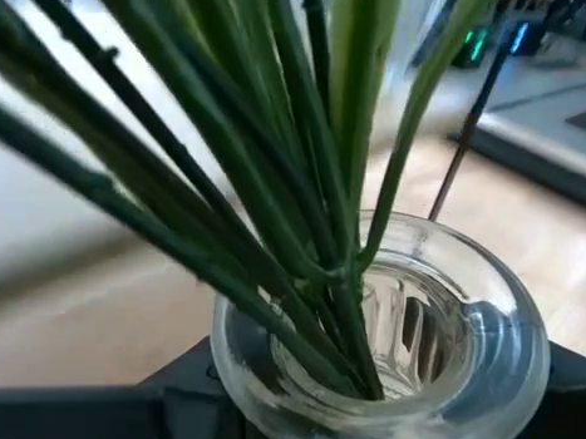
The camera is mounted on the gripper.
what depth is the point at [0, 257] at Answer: ~26.6 centimeters
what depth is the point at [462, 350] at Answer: ~7.4 centimeters
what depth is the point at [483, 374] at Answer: ~6.7 centimeters
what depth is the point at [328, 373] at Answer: ~7.0 centimeters
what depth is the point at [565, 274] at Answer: ~33.5 centimeters
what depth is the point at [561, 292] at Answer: ~31.4 centimeters
